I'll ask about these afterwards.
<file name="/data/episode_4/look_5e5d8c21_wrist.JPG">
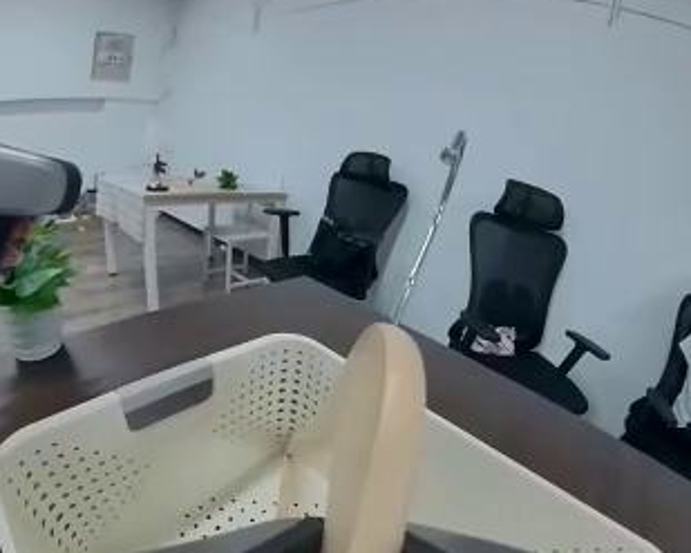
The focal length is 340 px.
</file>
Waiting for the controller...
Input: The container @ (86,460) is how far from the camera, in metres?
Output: 0.17
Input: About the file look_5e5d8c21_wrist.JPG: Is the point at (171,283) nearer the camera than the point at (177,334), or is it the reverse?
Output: point at (177,334)
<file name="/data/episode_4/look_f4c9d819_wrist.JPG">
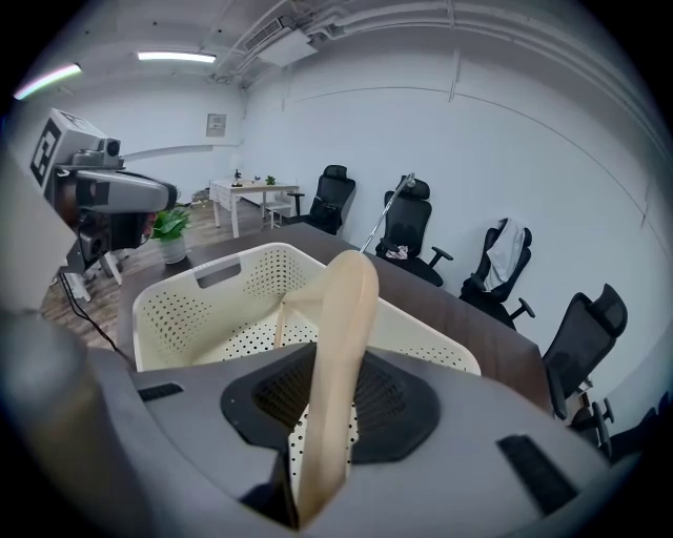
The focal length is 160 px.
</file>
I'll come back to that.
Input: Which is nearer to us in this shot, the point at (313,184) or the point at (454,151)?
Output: point at (454,151)
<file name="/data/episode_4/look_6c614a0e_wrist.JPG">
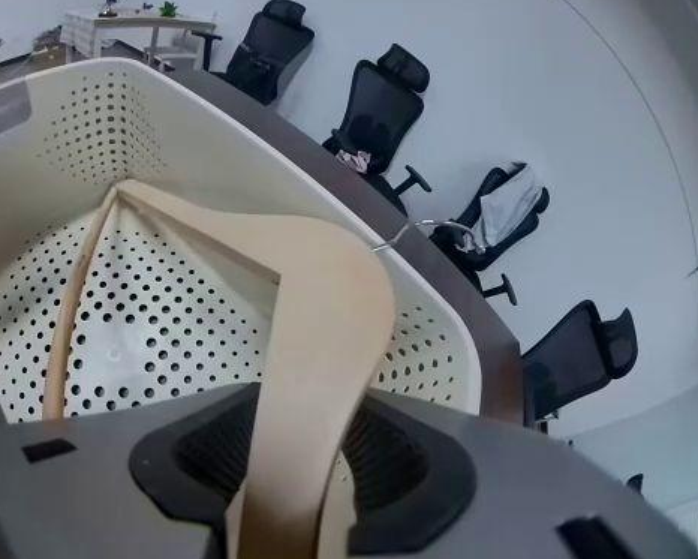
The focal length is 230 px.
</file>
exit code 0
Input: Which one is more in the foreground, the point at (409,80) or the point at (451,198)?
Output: point at (409,80)
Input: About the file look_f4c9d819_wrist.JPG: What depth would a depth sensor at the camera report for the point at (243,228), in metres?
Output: 2.40
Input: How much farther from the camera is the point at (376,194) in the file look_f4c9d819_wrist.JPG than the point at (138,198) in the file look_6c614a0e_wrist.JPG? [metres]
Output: 1.59
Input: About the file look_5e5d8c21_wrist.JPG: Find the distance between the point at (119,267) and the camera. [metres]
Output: 2.64
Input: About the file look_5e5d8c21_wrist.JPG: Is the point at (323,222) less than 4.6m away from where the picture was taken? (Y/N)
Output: Y
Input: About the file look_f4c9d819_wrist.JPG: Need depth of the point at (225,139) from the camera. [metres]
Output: 2.82
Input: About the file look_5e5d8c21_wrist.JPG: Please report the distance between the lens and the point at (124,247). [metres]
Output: 3.06
